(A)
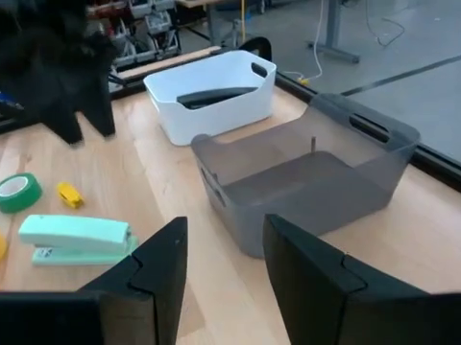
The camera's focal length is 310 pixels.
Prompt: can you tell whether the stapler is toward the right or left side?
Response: left

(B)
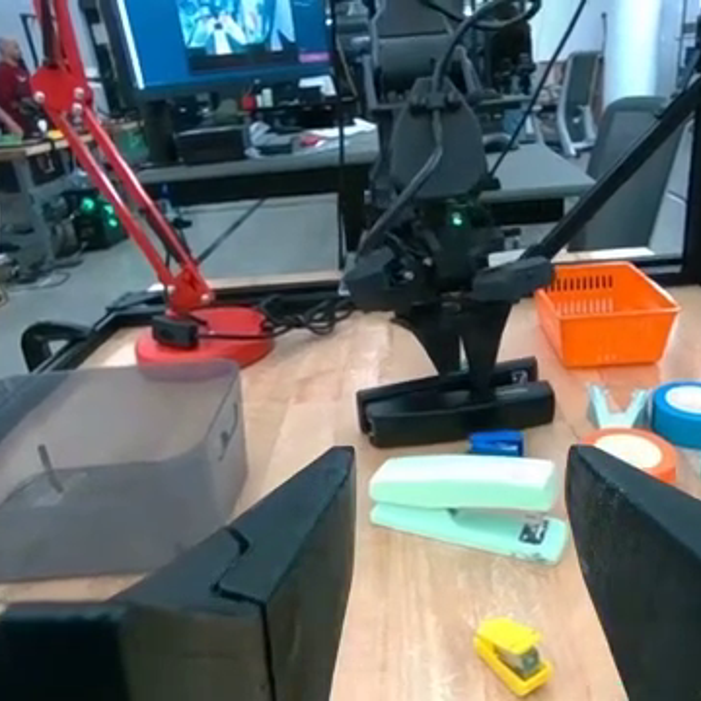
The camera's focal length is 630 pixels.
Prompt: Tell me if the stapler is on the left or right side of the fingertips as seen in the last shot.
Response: right

